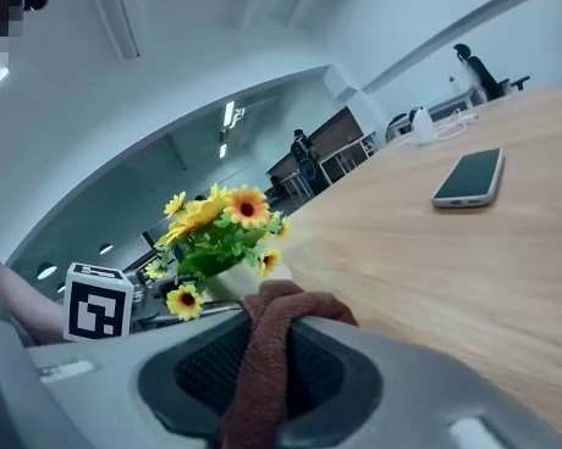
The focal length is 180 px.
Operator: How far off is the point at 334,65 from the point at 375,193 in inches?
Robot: 135.6
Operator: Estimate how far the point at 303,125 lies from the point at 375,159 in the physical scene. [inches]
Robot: 167.3
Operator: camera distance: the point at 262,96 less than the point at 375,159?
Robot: no
